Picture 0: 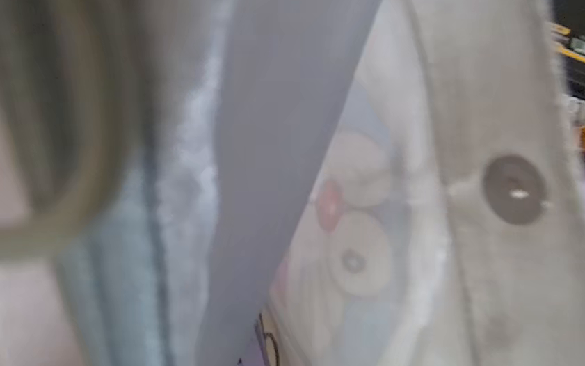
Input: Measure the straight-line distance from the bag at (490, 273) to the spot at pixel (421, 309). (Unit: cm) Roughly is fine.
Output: around 2 centimeters
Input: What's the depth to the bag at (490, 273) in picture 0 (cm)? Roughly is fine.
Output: around 12 centimeters
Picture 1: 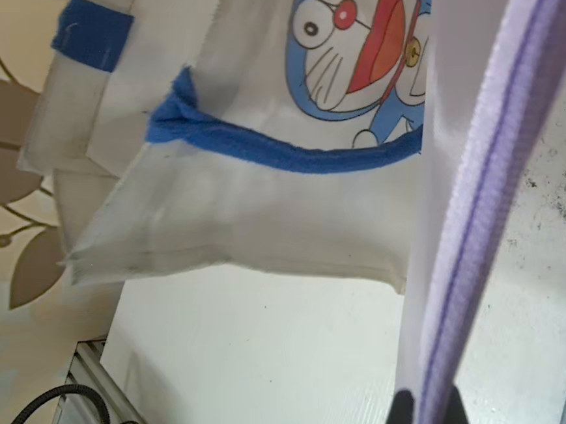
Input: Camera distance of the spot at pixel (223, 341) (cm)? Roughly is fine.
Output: around 56 centimeters
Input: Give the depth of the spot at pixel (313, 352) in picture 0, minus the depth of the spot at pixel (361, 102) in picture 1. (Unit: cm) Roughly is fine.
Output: -11 centimeters
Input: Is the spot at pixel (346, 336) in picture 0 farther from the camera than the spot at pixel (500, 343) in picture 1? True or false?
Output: false
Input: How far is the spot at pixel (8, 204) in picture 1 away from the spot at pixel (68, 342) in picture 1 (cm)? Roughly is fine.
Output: around 24 centimeters
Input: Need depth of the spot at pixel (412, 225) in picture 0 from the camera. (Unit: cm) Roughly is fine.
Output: around 13 centimeters
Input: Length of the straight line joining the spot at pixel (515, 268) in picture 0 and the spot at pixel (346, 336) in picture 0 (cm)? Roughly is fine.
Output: around 5 centimeters
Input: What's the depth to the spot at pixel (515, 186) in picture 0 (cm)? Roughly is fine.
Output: around 11 centimeters
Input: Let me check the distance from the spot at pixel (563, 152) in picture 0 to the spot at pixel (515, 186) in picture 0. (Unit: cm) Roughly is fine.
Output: around 1 centimeter
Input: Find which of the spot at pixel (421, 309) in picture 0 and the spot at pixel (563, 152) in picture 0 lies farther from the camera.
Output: the spot at pixel (421, 309) in picture 0
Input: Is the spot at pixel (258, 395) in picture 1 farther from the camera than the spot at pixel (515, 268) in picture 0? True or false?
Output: true
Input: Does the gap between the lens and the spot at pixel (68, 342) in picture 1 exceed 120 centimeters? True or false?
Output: false
